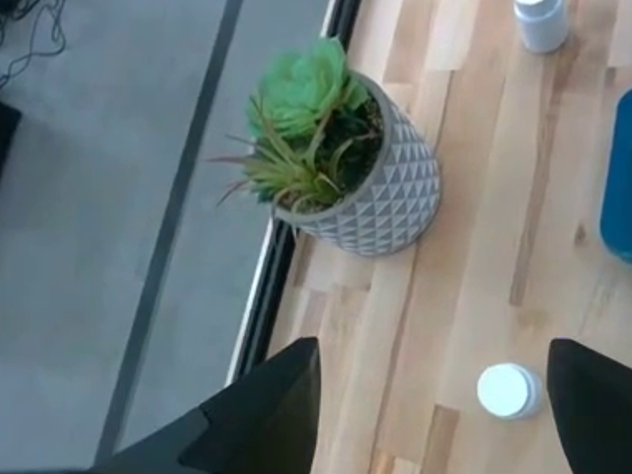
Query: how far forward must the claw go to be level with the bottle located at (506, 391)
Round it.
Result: 23 cm
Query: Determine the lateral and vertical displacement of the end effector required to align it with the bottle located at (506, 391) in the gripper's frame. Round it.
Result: 7 cm to the right / 16 cm down
